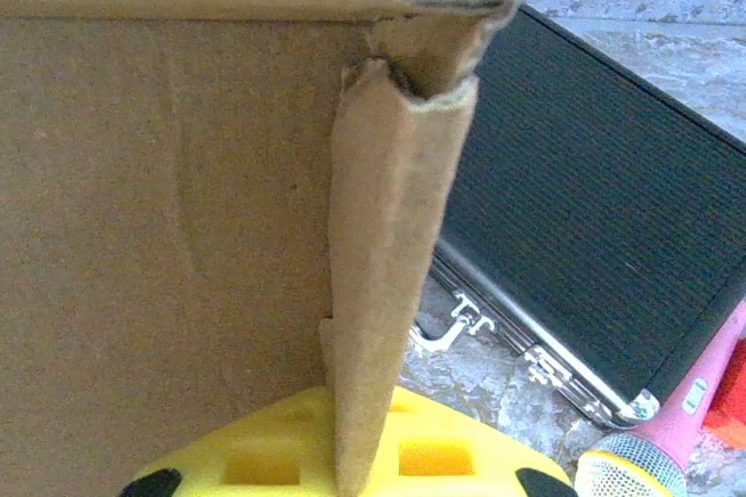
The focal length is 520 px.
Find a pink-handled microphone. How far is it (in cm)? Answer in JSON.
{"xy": [629, 477], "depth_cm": 26.2}
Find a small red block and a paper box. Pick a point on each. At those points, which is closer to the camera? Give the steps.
Small red block: pixel (736, 413), depth ~ 29.2 cm
Paper box: pixel (186, 156), depth ~ 7.5 cm
Depths: 7.5 < 29.2
Closer to the camera: paper box
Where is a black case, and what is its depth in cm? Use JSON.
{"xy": [603, 234], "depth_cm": 30.6}
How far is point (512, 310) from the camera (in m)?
0.290
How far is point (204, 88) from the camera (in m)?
0.068
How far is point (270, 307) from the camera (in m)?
0.090
